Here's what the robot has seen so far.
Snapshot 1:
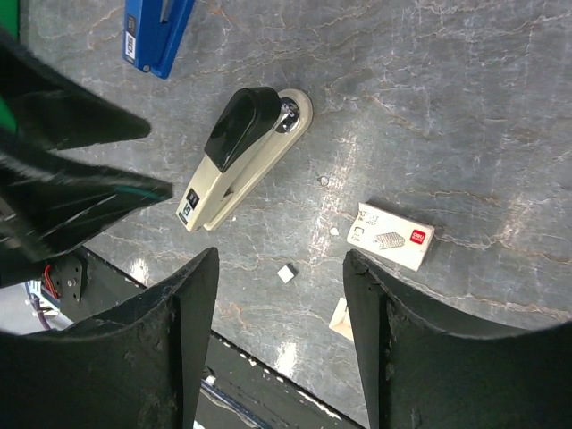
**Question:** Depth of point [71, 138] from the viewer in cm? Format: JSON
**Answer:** {"value_cm": 23.8}

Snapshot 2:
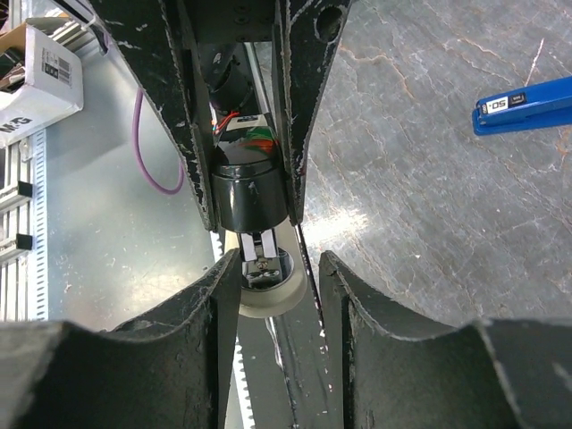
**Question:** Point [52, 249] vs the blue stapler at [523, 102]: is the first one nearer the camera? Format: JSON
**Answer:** {"value": false}

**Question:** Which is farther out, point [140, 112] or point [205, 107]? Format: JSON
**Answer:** {"value": "point [140, 112]"}

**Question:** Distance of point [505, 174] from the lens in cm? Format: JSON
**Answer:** {"value_cm": 37.8}

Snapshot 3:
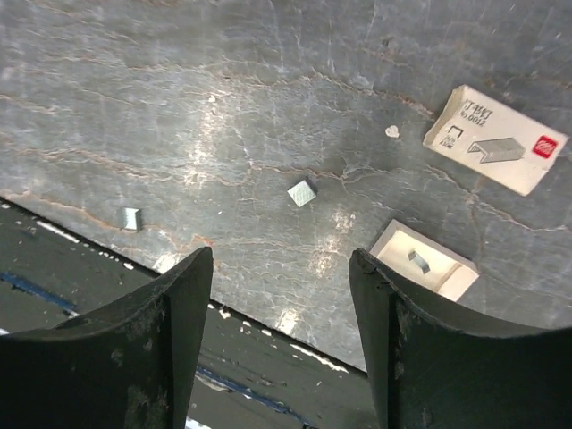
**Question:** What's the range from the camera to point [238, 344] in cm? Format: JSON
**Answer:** {"value_cm": 25.2}

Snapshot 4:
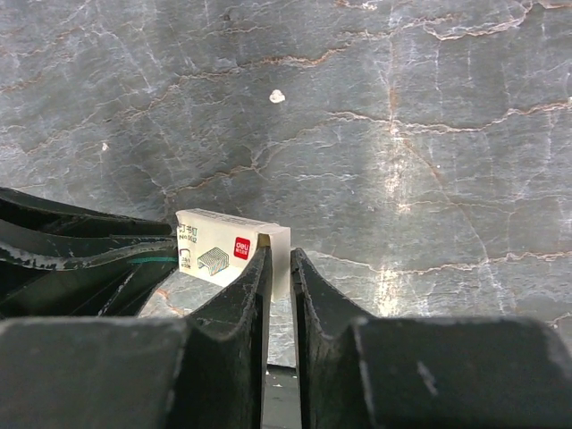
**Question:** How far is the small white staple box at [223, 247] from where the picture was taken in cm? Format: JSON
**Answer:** {"value_cm": 15.3}

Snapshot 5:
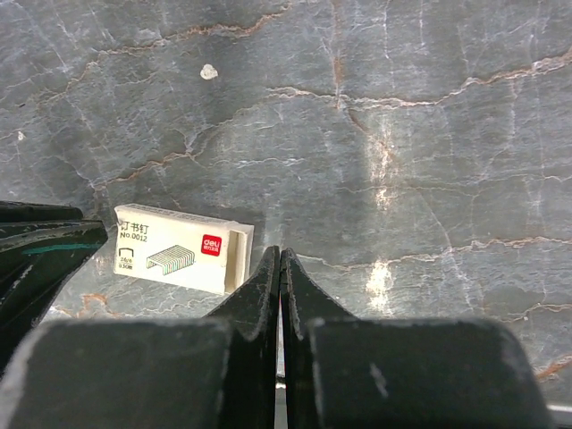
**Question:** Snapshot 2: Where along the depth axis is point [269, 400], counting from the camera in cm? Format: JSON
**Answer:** {"value_cm": 41.8}

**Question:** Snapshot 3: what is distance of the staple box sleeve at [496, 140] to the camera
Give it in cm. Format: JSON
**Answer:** {"value_cm": 16.0}

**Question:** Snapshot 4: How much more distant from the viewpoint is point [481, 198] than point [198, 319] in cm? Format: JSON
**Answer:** {"value_cm": 8.6}

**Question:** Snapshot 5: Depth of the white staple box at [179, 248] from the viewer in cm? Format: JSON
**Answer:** {"value_cm": 15.0}

